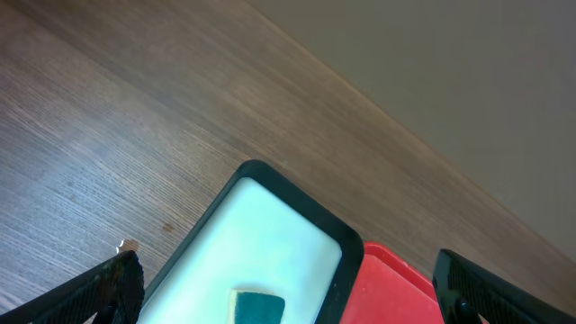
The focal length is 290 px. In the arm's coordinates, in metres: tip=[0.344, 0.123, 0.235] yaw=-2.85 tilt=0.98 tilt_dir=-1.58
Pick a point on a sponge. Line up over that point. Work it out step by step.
Sponge: at (256, 306)
Going straight down, the gripper lands at: (191, 292)
Error right in the image ≈ 0.062 m
Error up in the image ≈ -0.013 m
Image right, in the arm's axes = (cos(yaw), sin(yaw)) = (cos(-2.85), sin(-2.85)) = (-0.958, -0.287)
Image up, in the arm's axes = (-sin(yaw), cos(yaw)) = (0.287, -0.958)
Move = error right × image right + error up × image up = 0.062 × (-0.958, -0.287) + (-0.013) × (0.287, -0.958) = (-0.063, -0.005) m
Goal = tip + move = (0.344, 0.123) + (-0.063, -0.005) = (0.281, 0.118) m
Distance to move = √((-0.063)² + (-0.005)²) = 0.063 m
Already lined up (within 0.02 m)? 0.063 ≥ 0.02, so no
